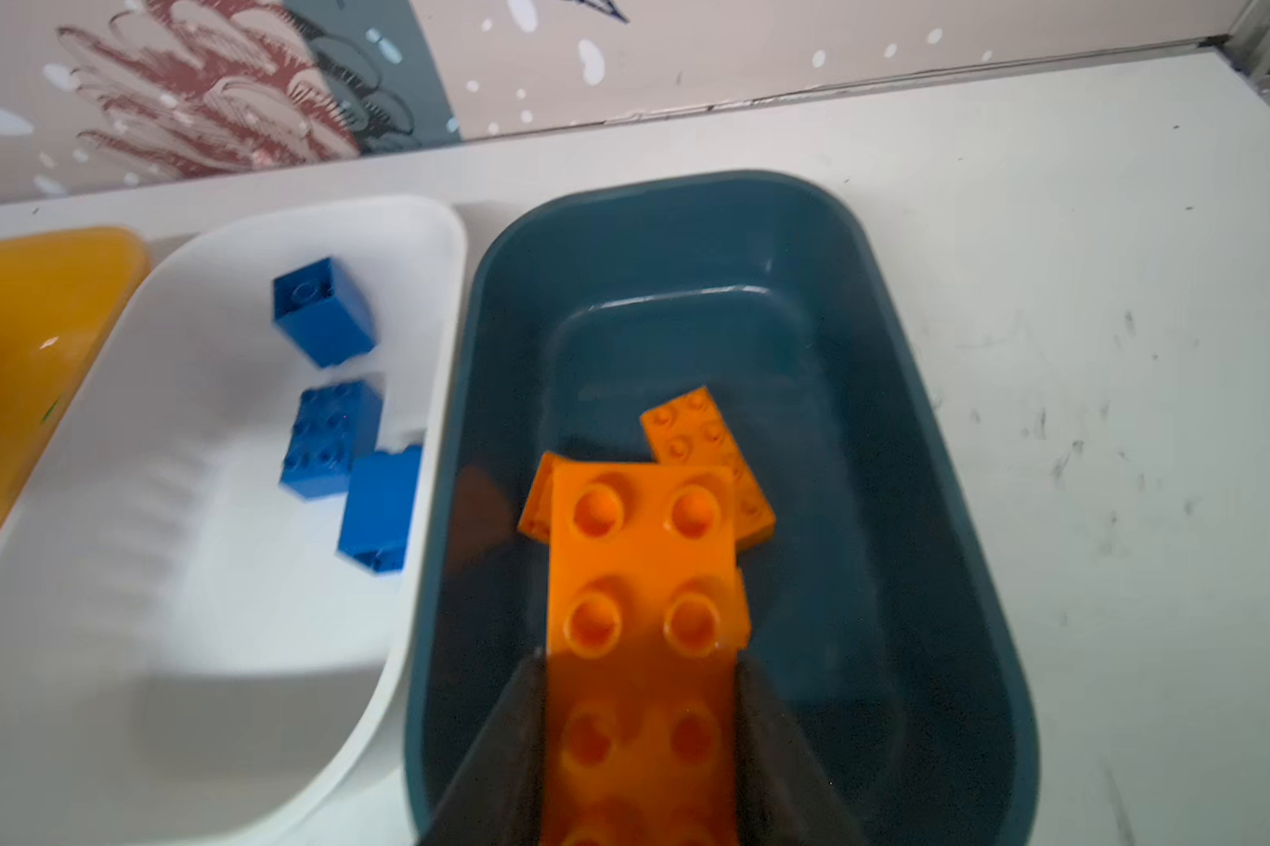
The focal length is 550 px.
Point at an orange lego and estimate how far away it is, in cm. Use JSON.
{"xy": [645, 602], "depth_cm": 8.9}
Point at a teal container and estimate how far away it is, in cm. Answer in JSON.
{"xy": [645, 291], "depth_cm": 28.9}
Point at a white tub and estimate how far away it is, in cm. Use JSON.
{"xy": [158, 683], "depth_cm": 22.6}
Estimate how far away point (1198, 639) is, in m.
0.191
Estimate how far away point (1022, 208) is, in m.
0.302
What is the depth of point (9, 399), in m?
0.318
